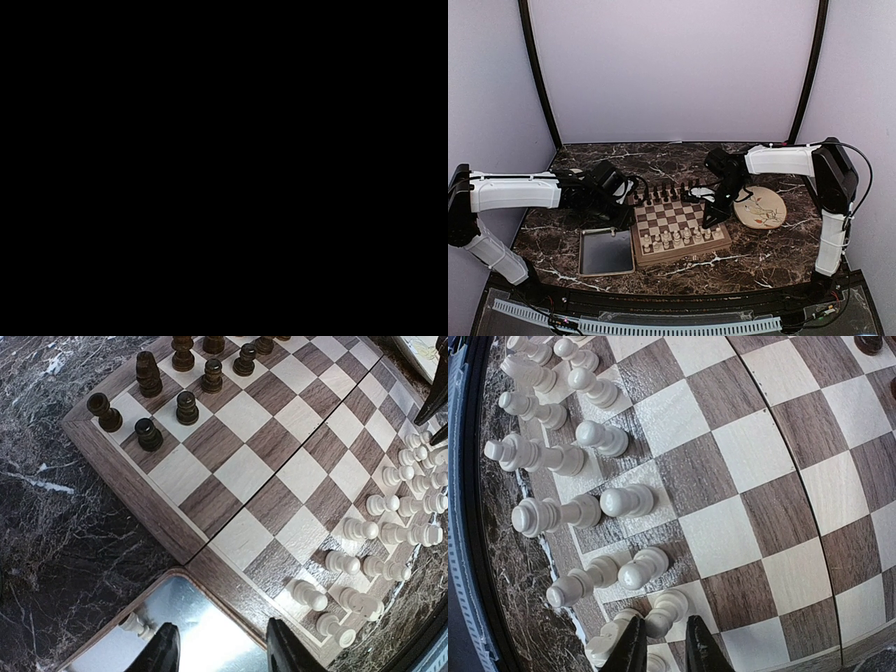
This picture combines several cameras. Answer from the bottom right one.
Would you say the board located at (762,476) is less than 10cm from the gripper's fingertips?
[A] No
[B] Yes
B
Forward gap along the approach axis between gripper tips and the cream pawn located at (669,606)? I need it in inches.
0.4in
